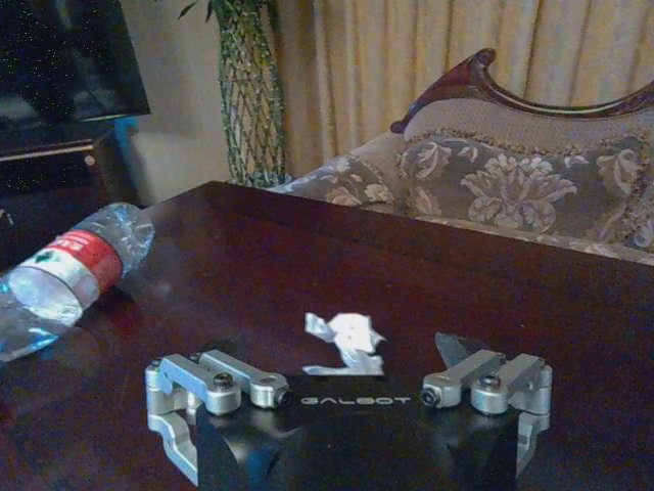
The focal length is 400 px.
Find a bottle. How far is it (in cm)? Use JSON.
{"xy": [63, 274], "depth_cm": 31.6}
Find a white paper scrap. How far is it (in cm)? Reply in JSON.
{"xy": [346, 342], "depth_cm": 25.3}
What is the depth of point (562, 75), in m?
1.687
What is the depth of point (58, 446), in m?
0.238
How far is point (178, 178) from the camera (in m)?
2.565
